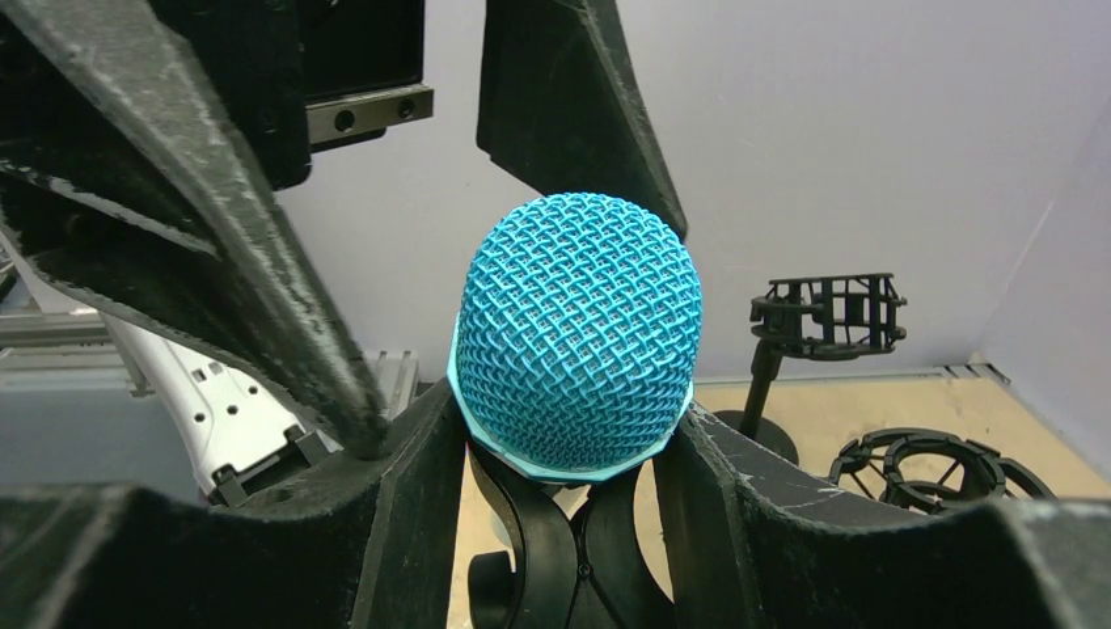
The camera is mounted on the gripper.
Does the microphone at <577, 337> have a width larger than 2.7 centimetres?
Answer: Yes.
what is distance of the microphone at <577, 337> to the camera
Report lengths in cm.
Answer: 9.2
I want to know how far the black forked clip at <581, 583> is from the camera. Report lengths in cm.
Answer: 11.4
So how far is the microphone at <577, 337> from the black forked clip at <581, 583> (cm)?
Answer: 5.4
